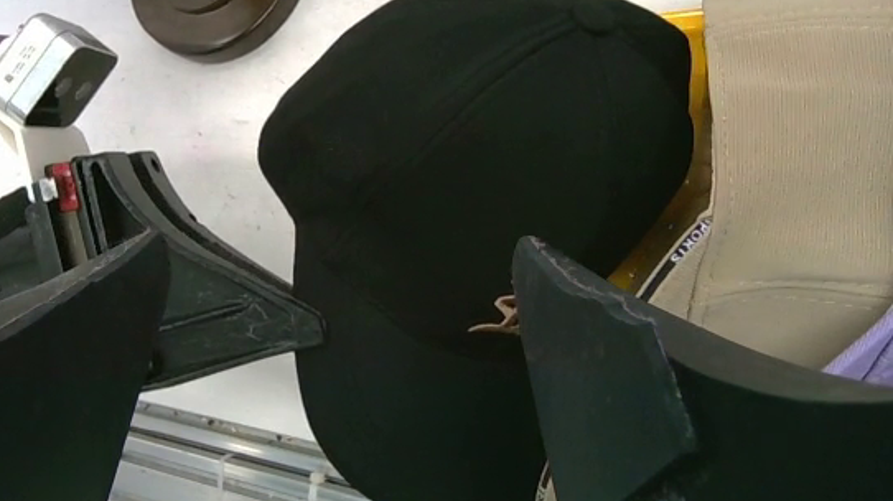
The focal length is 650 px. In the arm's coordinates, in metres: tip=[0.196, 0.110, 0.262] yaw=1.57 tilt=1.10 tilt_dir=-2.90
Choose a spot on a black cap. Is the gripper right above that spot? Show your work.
Black cap: at (483, 203)
Where the gripper would land: (481, 267)
Offset right in the image ≈ 0.004 m
Offset up in the image ≈ 0.026 m
Image right, in the arm's axes = (cos(yaw), sin(yaw)) = (cos(1.57), sin(1.57)) = (0.001, 1.000)
Image up, in the arm's axes = (-sin(yaw), cos(yaw)) = (-1.000, 0.001)
Move = offset right × image right + offset up × image up = 0.004 × (0.001, 1.000) + 0.026 × (-1.000, 0.001) = (-0.026, 0.004) m
Goal = tip + move = (0.196, 0.110) + (-0.026, 0.004) = (0.170, 0.114) m
Length of the move = √((-0.026)² + 0.004²) = 0.026 m
Lined up (within 0.02 m)? 0.026 ≥ 0.02, so no
